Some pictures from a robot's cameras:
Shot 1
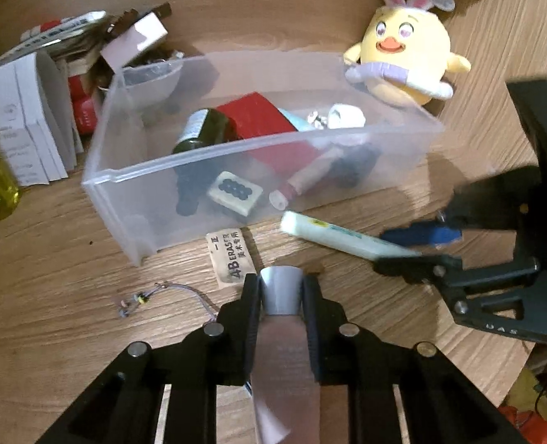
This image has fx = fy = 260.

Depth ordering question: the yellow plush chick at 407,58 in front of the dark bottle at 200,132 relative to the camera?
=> no
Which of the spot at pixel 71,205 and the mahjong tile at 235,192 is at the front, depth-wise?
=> mahjong tile at 235,192
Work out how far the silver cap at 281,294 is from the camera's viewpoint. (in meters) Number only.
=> 0.112
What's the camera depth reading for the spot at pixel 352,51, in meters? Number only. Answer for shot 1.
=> 0.358
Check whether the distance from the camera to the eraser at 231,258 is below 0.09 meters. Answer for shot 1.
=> no
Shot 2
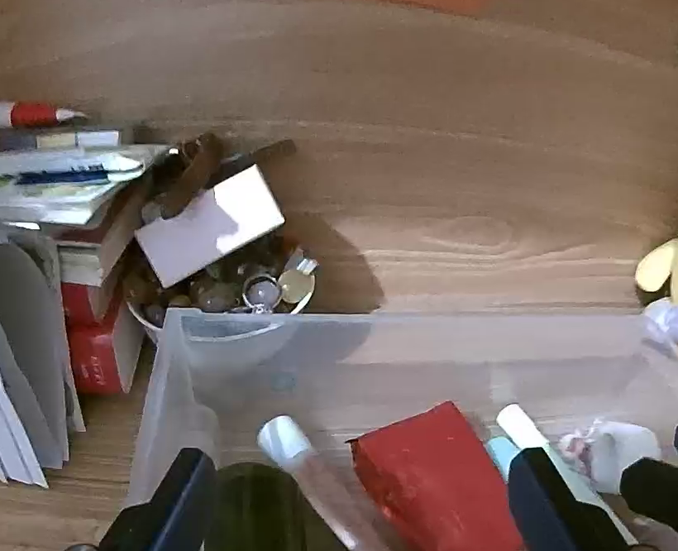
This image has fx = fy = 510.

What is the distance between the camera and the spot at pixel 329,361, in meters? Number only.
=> 0.236
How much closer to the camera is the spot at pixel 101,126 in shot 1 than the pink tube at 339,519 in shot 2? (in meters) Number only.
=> 0.073
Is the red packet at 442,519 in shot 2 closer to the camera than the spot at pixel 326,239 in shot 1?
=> no
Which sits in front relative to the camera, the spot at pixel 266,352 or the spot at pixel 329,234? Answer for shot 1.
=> spot at pixel 266,352
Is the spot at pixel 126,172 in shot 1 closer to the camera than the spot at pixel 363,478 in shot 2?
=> yes
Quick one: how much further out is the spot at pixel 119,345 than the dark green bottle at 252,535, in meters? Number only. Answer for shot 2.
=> 0.087
